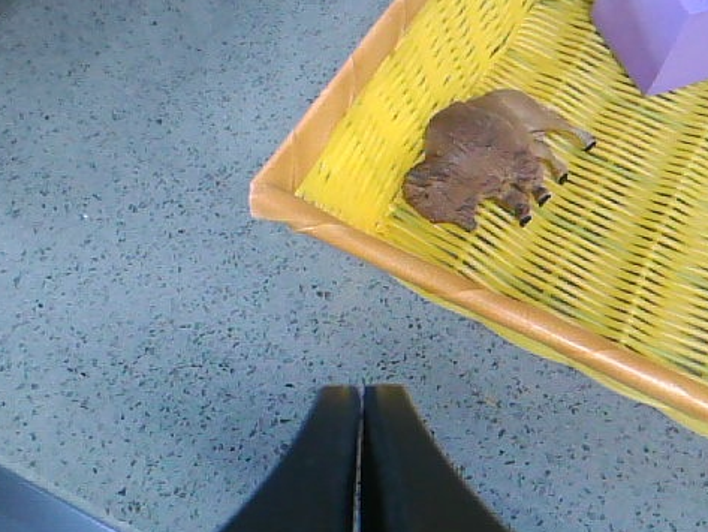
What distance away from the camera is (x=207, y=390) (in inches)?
11.69

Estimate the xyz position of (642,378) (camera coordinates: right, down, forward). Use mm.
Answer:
(90, 35, 230)

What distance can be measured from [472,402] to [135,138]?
0.662 feet

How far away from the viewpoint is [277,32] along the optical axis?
392 millimetres

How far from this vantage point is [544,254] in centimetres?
31.7

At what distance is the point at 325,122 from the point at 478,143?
0.243ft

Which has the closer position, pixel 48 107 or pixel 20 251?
pixel 20 251

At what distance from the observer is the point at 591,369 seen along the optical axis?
24.0 centimetres

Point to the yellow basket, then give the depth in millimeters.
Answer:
(485, 309), 241 millimeters

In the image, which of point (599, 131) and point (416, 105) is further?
point (599, 131)

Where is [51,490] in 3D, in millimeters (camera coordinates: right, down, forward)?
(-113, 84, 279)

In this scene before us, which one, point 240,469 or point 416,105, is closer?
point 240,469

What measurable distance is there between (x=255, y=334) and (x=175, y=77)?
15.0 centimetres

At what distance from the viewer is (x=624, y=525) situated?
272mm

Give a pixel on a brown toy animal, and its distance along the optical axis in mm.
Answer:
[485, 159], 311 mm

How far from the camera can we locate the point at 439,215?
0.31m

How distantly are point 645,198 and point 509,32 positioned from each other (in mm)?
113

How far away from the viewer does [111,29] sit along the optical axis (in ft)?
1.28

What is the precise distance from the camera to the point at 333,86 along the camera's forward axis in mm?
278
